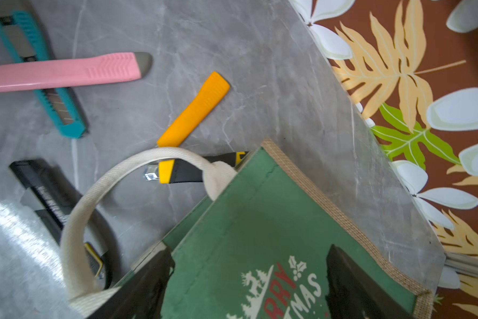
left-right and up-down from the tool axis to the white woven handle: 11.3 cm left / 5.1 cm down
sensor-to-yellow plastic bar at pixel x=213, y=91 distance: 27.5 cm
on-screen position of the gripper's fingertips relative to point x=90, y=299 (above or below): above
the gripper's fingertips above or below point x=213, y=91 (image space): below
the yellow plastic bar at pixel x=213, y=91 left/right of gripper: left
